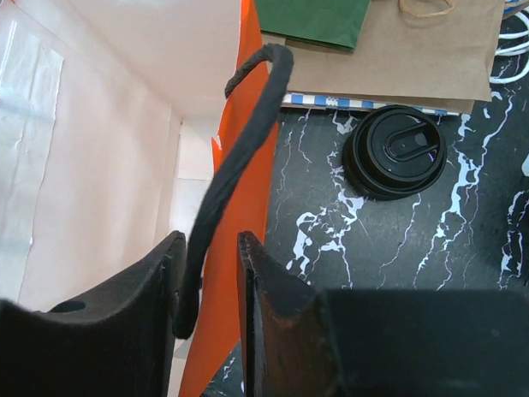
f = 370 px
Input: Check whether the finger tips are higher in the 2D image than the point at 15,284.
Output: yes
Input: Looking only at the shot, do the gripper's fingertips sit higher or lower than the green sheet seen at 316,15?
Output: lower
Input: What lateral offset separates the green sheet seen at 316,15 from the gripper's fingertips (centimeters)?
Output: 9.9 to the right
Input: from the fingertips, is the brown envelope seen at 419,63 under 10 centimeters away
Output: no
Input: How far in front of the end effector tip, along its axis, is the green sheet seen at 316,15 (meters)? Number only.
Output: 0.286
